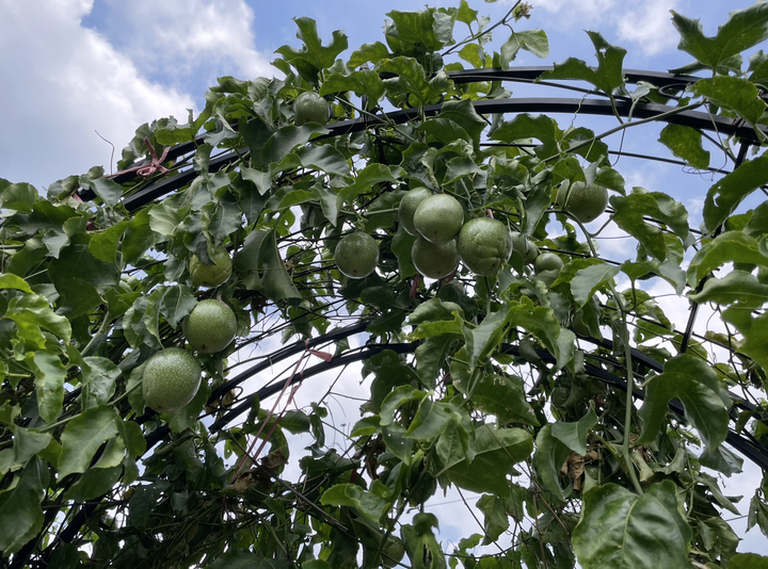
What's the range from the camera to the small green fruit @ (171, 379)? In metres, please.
0.806 meters
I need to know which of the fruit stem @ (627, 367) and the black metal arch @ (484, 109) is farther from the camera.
The black metal arch
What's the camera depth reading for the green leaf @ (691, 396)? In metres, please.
0.725 meters
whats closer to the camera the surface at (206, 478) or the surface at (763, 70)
The surface at (763, 70)
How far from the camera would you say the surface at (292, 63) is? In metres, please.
1.022 meters
